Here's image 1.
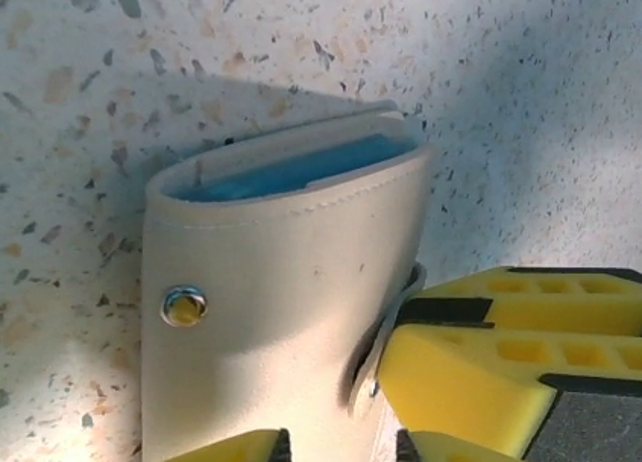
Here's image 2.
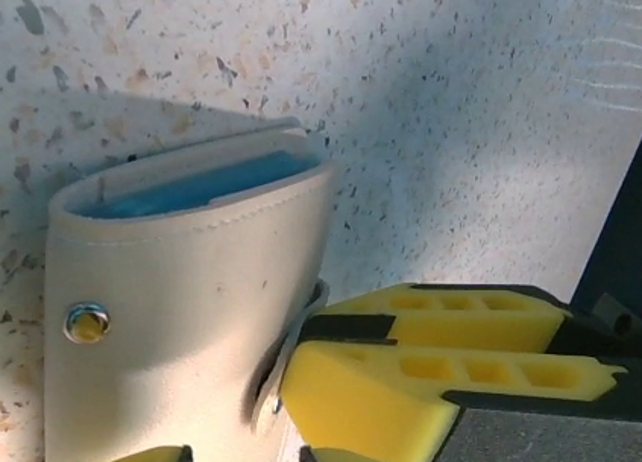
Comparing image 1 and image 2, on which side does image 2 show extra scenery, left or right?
right
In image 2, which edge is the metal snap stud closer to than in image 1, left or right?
left
